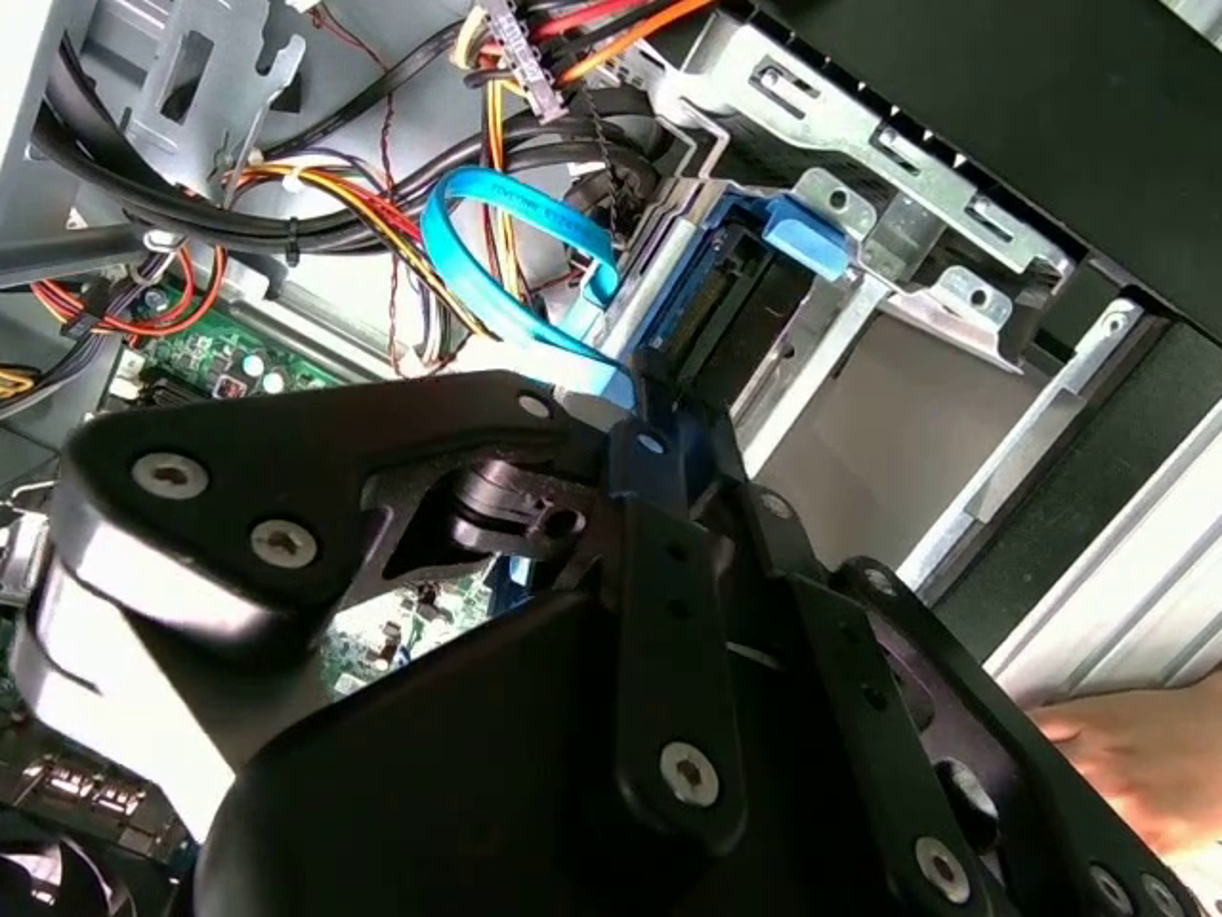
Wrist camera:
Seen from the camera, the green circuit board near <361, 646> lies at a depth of 34 centimeters.
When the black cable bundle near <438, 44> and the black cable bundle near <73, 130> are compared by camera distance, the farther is the black cable bundle near <438, 44>.
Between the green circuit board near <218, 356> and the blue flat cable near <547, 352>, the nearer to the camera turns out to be the blue flat cable.
